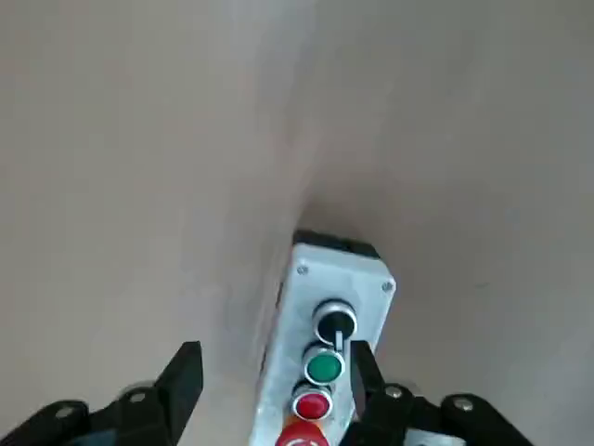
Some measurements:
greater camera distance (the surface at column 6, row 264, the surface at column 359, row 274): the surface at column 6, row 264
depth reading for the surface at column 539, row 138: 10.8 inches
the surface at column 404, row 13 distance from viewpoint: 9.7 inches
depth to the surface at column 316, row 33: 9.8 inches
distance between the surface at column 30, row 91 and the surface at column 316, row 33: 8.2 inches
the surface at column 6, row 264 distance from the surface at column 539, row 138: 17.2 inches
